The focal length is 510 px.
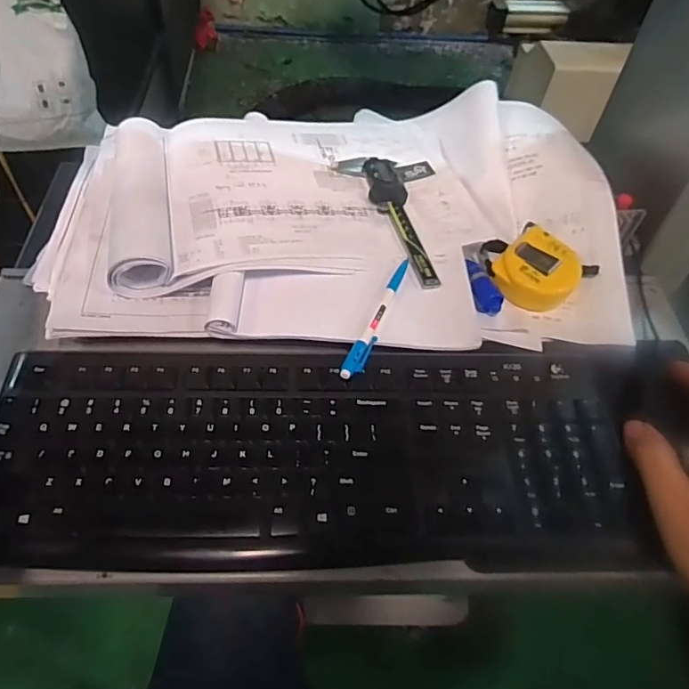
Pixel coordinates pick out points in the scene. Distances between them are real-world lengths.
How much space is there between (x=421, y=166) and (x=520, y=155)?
0.324ft

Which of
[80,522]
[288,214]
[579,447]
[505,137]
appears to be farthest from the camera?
[505,137]

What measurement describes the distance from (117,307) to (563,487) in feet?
1.152

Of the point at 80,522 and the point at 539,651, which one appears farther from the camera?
the point at 539,651

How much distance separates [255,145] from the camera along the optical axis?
1.663ft

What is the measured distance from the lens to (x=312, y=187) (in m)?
0.487

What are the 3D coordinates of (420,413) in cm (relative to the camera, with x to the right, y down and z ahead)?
(5.3, 4.9, 36.8)

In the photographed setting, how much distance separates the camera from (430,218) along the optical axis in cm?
49.1

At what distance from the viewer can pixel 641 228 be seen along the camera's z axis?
20.54 inches

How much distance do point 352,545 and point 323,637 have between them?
2.998 feet

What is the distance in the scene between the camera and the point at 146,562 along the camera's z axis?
1.000 feet

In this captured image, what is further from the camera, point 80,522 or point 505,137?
point 505,137

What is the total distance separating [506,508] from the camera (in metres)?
0.337

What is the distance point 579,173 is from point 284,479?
40.0 cm

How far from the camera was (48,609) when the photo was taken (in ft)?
4.041

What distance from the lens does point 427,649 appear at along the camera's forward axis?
1232mm

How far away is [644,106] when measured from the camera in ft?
1.731

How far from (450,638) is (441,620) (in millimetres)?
153

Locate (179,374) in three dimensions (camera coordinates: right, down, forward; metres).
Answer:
(-0.123, 0.022, 0.371)

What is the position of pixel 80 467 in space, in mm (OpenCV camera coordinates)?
(-175, 81, 327)

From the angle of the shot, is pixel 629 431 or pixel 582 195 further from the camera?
pixel 582 195

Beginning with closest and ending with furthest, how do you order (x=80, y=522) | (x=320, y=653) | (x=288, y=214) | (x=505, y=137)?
1. (x=80, y=522)
2. (x=288, y=214)
3. (x=505, y=137)
4. (x=320, y=653)

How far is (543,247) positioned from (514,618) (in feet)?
3.545
